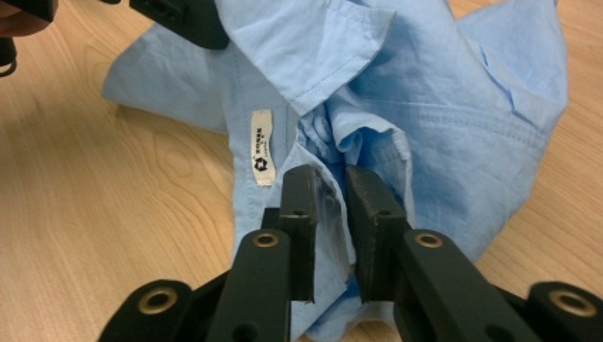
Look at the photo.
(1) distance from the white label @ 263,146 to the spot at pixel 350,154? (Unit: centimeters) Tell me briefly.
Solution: Roughly 4.8 cm.
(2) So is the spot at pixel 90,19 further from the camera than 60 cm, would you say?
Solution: No
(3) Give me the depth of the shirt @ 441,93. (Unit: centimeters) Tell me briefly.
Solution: I'd estimate 9.5 cm.
